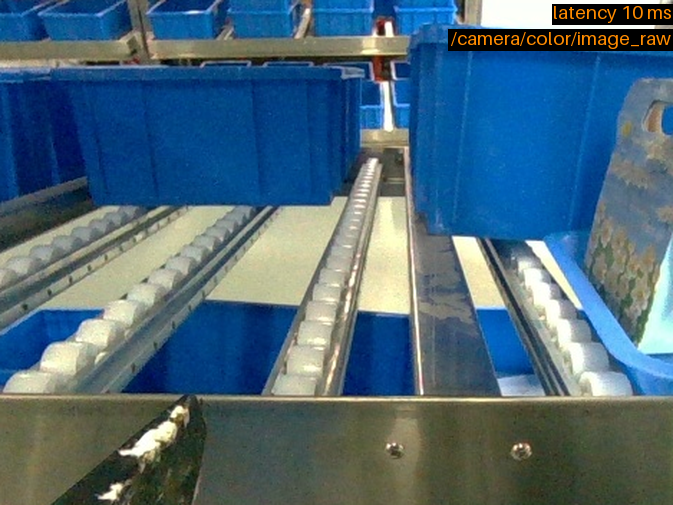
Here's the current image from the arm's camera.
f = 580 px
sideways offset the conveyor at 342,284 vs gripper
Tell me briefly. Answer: The lateral offset of the conveyor at 342,284 from the gripper fingertips is 5.3 centimetres left.
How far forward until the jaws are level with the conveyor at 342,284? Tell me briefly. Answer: To be level with the conveyor at 342,284, the gripper must still advance 32.8 centimetres.
